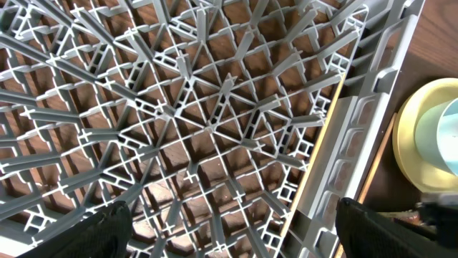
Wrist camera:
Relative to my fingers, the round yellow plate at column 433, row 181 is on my right.
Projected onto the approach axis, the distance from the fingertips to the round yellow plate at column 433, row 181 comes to 21.1 centimetres.
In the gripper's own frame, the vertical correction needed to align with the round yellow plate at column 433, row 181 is 15.4 centimetres down.
